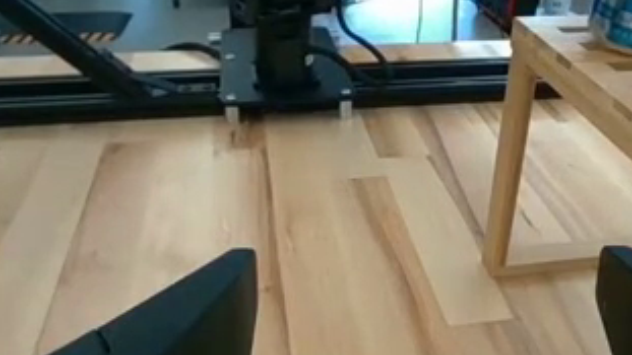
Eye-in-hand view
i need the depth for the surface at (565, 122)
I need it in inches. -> Around 24.5 in.
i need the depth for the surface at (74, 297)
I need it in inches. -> Around 16.3 in.
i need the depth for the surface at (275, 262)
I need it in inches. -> Around 17.4 in.
